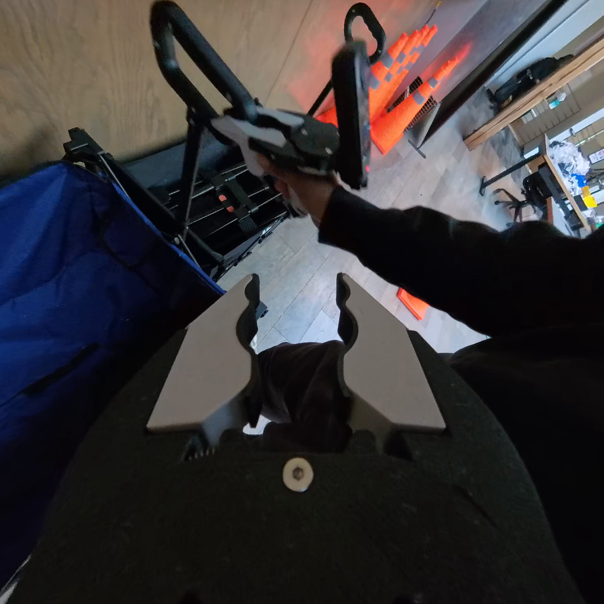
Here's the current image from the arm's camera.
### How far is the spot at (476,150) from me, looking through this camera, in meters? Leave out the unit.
4.191

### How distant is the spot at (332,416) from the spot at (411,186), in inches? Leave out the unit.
108.9

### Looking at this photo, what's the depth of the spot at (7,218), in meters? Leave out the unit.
0.509

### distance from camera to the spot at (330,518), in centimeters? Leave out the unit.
4.5

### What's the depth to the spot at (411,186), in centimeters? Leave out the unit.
256.6

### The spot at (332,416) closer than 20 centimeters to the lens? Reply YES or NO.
NO

